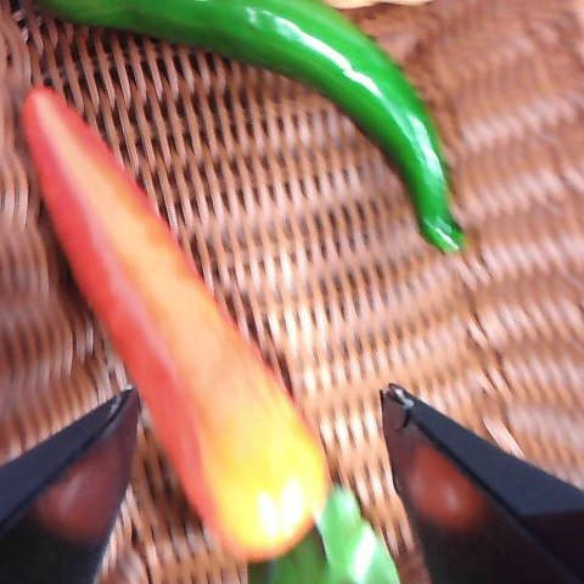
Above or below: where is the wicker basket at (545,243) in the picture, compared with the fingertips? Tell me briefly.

The wicker basket at (545,243) appears above the fingertips in the picture.

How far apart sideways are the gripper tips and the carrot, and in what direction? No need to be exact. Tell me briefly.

Should be 3 cm to the left.

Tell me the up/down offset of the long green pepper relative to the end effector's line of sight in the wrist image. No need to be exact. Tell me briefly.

Should be 8 cm up.

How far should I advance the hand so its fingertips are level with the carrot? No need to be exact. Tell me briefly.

About 3 cm along the axis.

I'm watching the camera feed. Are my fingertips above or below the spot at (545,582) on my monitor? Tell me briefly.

The fingertips appear above the spot at (545,582) in the picture.

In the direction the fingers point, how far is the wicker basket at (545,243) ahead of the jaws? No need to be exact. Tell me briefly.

6 cm in the pointing direction.

